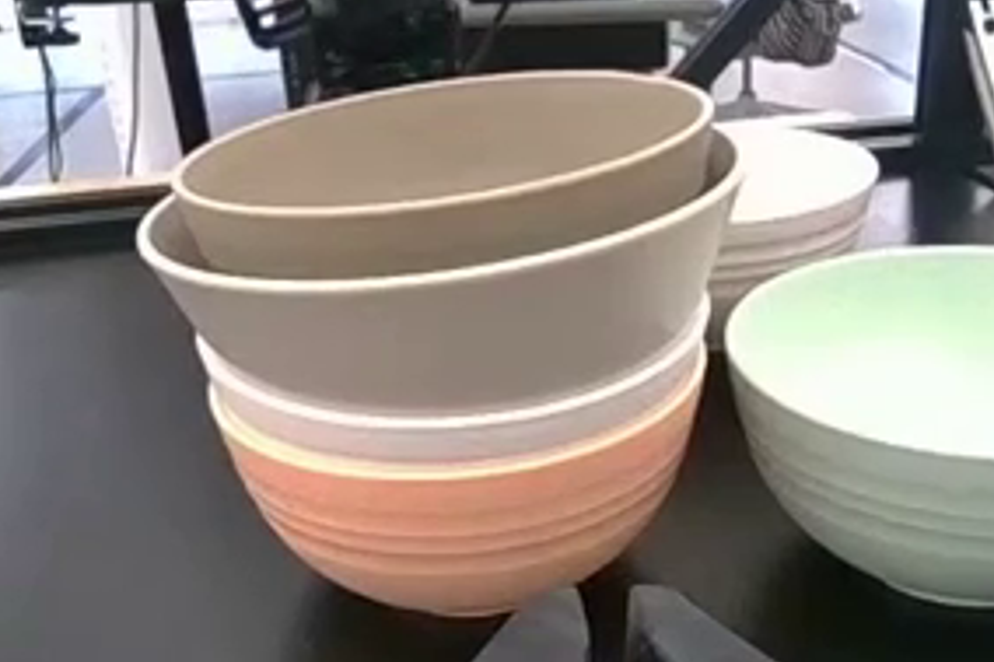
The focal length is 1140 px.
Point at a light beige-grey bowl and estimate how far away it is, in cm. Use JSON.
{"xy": [488, 141], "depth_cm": 36.8}
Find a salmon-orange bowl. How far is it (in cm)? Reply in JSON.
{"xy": [449, 541], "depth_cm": 29.3}
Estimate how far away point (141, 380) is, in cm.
53.4
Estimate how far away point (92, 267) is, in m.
0.679
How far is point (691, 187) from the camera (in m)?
0.287
